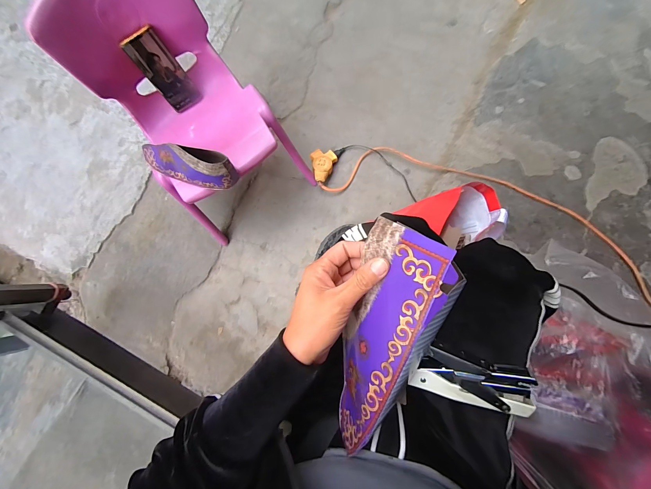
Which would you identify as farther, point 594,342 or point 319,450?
point 594,342

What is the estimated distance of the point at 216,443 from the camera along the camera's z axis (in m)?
0.252

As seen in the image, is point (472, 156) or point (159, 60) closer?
point (159, 60)

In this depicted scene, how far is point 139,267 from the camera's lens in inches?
34.24

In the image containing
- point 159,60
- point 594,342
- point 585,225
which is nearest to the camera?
point 594,342

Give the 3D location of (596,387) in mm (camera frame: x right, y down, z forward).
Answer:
(458, 241, 478)

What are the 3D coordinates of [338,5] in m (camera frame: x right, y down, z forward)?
(0.042, -0.764, 0.906)

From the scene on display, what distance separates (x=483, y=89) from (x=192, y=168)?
0.829 metres

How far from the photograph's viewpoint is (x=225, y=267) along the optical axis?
851mm

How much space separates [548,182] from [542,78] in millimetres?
328

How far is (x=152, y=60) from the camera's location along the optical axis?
583mm

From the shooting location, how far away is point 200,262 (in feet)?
2.812

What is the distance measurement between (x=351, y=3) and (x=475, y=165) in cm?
64.8

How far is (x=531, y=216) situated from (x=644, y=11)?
65.5 centimetres

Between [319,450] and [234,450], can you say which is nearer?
[234,450]

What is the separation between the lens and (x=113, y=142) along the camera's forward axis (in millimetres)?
904

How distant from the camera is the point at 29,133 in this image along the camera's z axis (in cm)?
91.6

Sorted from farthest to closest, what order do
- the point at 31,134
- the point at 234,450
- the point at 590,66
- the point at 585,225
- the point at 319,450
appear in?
the point at 31,134 → the point at 590,66 → the point at 585,225 → the point at 319,450 → the point at 234,450

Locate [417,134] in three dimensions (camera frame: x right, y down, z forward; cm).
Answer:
(27.2, -32.5, 83.9)

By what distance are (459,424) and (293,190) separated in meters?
0.691

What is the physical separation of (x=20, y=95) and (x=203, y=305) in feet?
3.023

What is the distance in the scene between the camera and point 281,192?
86.0 centimetres

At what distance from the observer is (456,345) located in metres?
0.326
